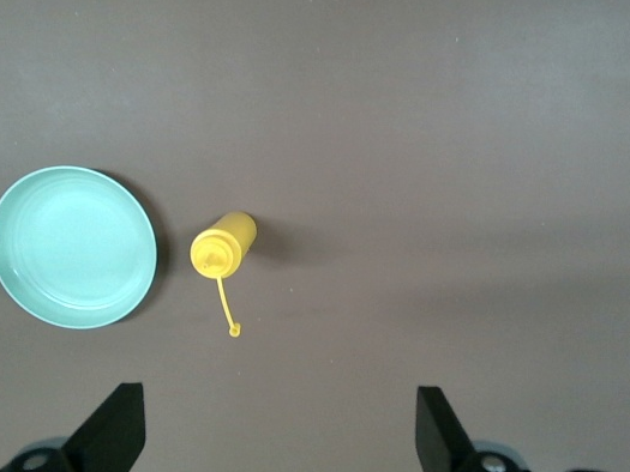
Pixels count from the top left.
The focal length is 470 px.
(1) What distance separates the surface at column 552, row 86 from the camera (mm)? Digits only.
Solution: 530
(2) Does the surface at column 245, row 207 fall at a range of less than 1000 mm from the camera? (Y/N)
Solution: Y
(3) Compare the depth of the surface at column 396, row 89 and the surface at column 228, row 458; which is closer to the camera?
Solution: surface at column 396, row 89
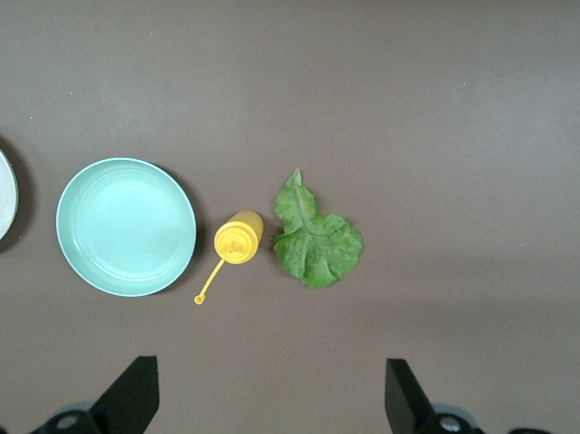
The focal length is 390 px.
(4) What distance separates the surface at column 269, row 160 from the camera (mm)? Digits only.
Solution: 551
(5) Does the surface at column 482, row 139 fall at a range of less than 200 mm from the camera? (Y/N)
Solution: N
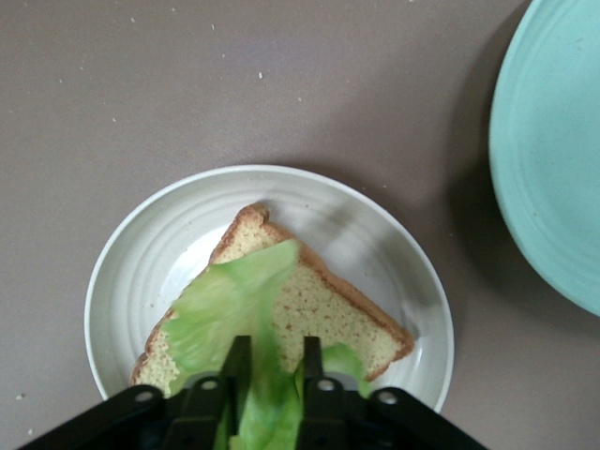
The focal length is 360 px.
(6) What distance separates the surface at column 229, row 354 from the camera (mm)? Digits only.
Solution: 141
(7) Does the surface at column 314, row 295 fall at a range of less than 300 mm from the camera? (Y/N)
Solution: Y
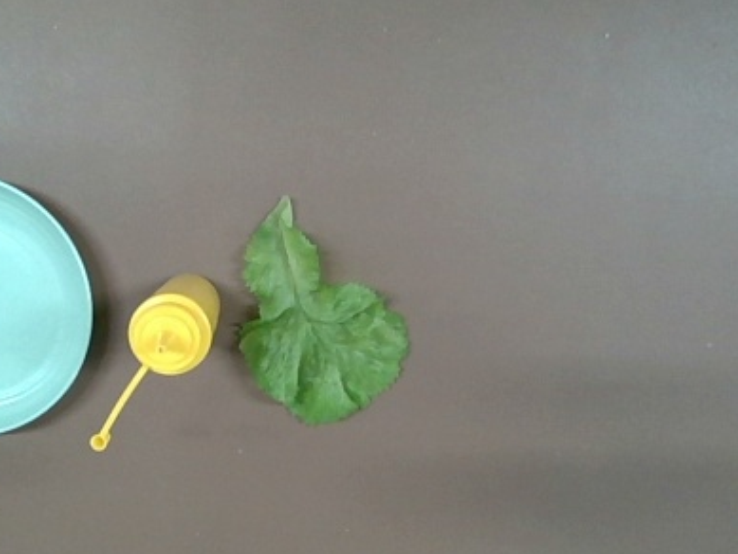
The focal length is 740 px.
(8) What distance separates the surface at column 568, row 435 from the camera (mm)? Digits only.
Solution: 587
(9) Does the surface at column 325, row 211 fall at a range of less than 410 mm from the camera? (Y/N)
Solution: N
